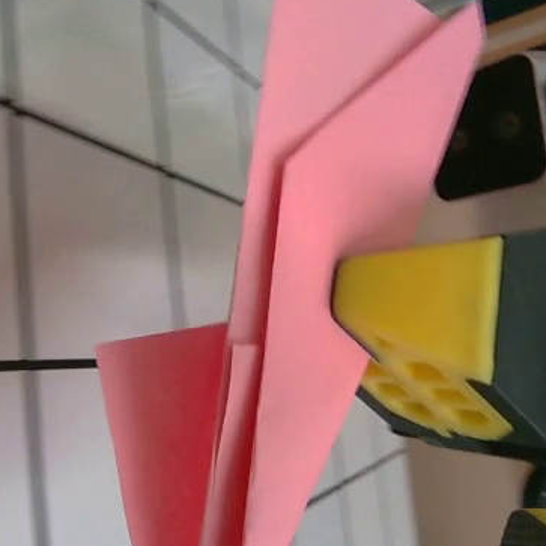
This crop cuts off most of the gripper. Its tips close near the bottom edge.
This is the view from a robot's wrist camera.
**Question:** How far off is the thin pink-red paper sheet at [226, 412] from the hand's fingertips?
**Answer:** 3.5 centimeters

